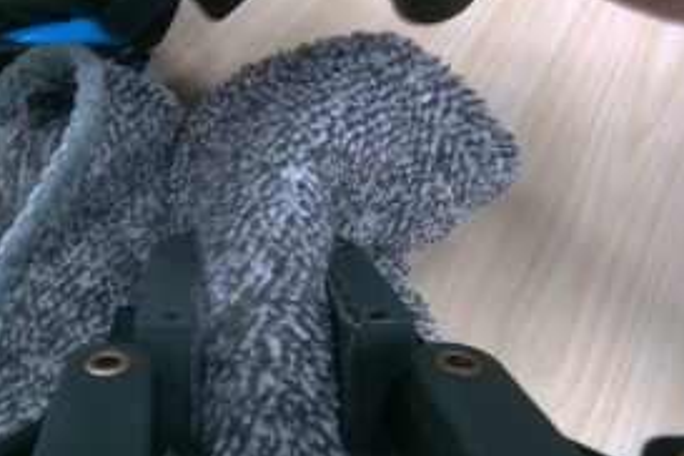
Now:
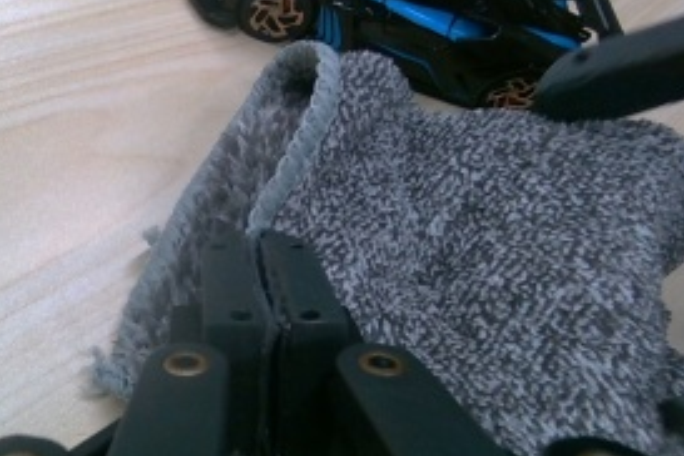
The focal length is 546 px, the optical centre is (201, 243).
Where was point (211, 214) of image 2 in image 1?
moved
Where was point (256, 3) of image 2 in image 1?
out of view
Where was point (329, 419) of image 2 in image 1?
on the gripper
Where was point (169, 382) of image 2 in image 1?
on the gripper
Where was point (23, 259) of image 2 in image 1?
out of view
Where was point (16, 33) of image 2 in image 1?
out of view
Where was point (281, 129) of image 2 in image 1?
moved
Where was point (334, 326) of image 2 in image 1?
on the gripper
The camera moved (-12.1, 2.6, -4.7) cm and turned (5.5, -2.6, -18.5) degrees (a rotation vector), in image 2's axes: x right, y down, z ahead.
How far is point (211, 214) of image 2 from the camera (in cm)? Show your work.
Same point in image 1: it moved, so can't triangulate
Depth by eye ≈ 9.8 cm
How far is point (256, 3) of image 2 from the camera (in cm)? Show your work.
Same point in image 1: out of view, so can't triangulate
Depth by eye ≈ 16.2 cm
